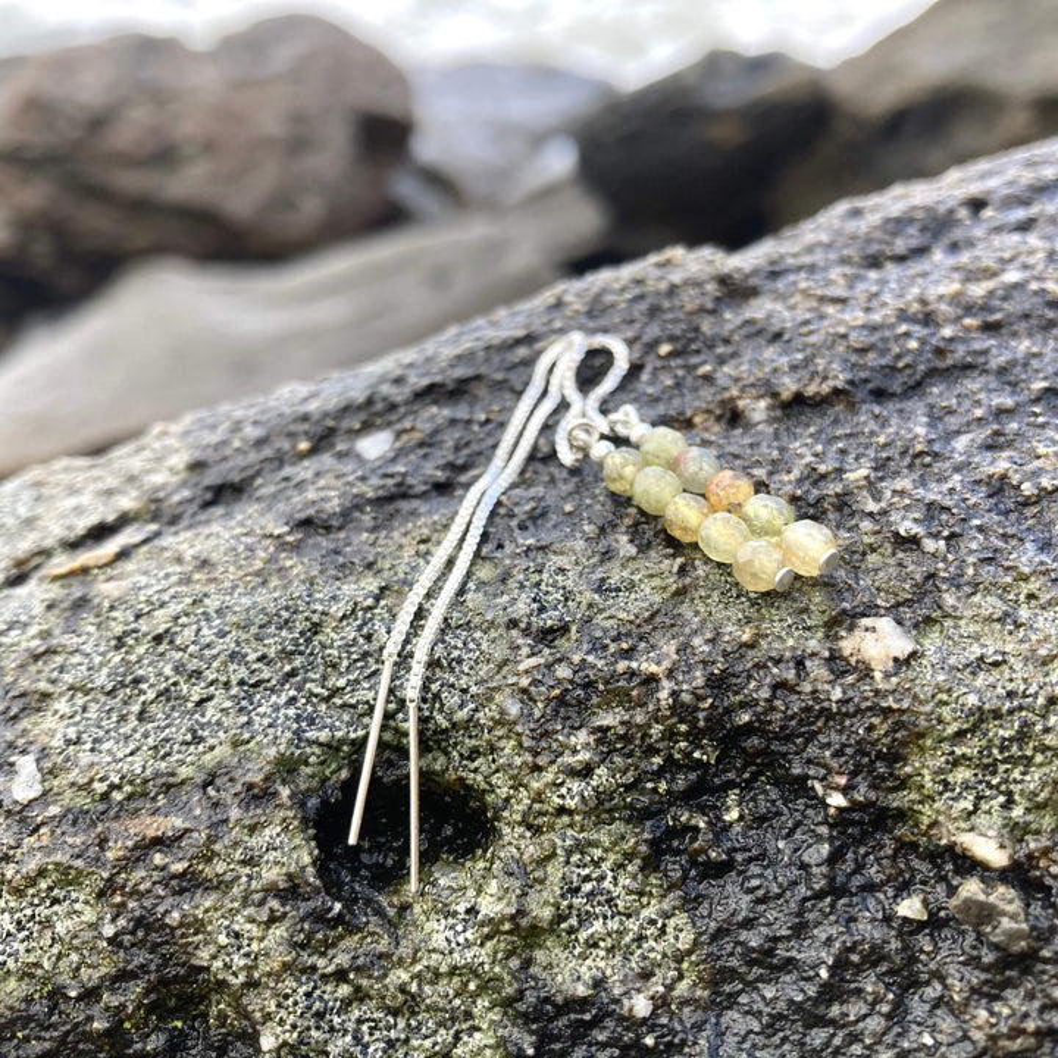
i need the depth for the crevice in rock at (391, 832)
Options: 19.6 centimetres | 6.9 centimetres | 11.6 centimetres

11.6 centimetres

